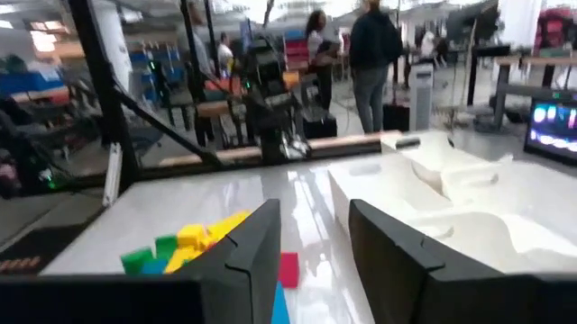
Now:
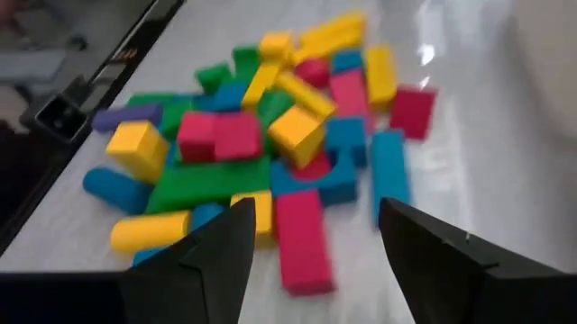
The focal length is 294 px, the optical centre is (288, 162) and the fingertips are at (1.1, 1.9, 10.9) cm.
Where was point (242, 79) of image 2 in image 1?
[163, 258]
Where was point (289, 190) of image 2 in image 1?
out of view
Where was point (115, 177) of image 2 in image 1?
out of view
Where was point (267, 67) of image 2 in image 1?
[182, 250]
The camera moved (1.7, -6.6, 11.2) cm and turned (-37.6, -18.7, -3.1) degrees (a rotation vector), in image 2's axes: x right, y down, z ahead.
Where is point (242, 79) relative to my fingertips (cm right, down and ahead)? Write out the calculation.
In image 1: (163, 258)
Lens distortion: small, but the parallax is too slight for a reliable depth
Depth ≈ 29.4 cm
Right of the camera = (x - centre x) · depth / focal length = (242 - 288) · 29.4 / 294 = -4.6 cm
Down from the camera = (y - centre y) · depth / focal length = (79 - 162) · 29.4 / 294 = -8.3 cm
Offset = (right, down, depth) - fingertips = (-4.6, -8.3, 29.4) - (1.1, 1.9, 10.9) = (-5.7, -10.2, 18.5) cm
Between the fingers? no
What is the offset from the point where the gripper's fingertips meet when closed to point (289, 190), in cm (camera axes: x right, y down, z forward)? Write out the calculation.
In image 1: out of view, so can't triangulate
Depth ≈ 20.6 cm
Right of the camera = (x - centre x) · depth / focal length = (289 - 288) · 20.6 / 294 = 0.1 cm
Down from the camera = (y - centre y) · depth / focal length = (190 - 162) · 20.6 / 294 = 2.0 cm
Offset = (right, down, depth) - fingertips = (0.1, 2.0, 20.6) - (1.1, 1.9, 10.9) = (-1.0, 0.1, 9.7) cm
Between the fingers? no
